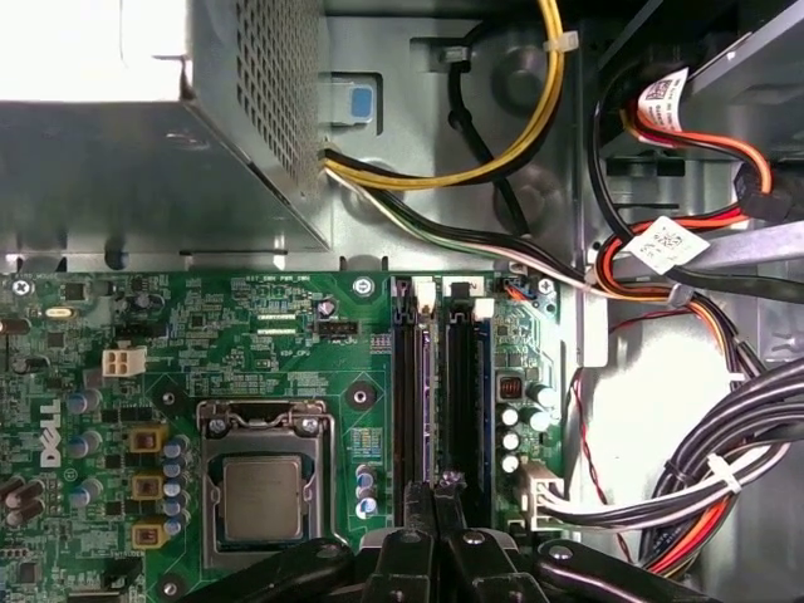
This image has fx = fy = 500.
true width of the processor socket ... 0.030m
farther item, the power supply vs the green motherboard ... The green motherboard
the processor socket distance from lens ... 0.190m
